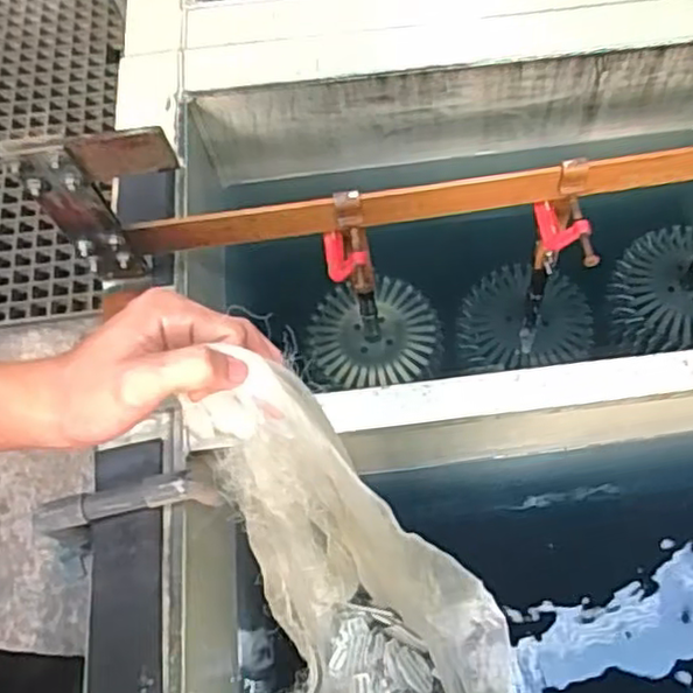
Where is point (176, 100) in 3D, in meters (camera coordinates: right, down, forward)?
(-0.239, -0.350, 1.092)

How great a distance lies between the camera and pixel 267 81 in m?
1.092

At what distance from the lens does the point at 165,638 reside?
2.623 ft

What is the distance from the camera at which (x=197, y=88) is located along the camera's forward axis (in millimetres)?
1099

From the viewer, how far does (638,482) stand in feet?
4.069

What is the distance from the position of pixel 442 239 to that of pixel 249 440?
1065mm

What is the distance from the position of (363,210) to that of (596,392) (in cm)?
34.0

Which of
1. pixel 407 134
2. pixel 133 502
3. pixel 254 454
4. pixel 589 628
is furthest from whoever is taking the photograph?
pixel 407 134

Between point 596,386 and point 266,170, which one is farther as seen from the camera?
point 266,170

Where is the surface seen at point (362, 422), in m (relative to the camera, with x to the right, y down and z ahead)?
(0.019, 0.087, 0.872)

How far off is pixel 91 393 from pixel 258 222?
54.2 centimetres

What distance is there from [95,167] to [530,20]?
0.704 meters

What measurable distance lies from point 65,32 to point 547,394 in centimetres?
156.1

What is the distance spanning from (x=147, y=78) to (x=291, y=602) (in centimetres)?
79.6

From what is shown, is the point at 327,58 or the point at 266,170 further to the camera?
the point at 266,170

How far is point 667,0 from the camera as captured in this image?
1.085 meters

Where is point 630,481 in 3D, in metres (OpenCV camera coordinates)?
(0.479, 0.227, 1.243)

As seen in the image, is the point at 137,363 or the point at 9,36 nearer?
the point at 137,363

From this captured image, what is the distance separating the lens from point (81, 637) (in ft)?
4.079

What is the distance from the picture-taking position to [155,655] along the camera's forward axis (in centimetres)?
79.0

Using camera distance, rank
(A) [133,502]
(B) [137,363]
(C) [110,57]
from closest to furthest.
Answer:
(B) [137,363]
(A) [133,502]
(C) [110,57]

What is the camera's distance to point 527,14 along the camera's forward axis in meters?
1.109

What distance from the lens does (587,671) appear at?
3.255 feet
